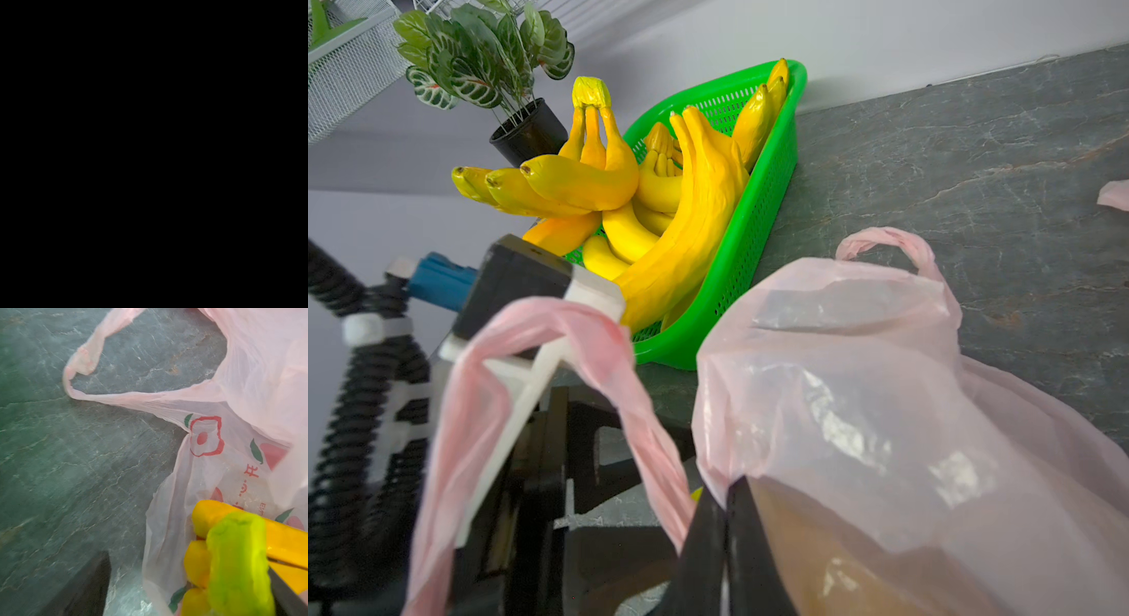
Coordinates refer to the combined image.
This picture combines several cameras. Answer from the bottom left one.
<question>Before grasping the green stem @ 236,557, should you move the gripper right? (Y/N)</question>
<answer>Y.</answer>
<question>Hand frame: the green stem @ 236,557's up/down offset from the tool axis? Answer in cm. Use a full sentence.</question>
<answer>For the arm to point straight at the green stem @ 236,557, its up/down shift in the gripper's own frame is 2.4 centimetres up.</answer>
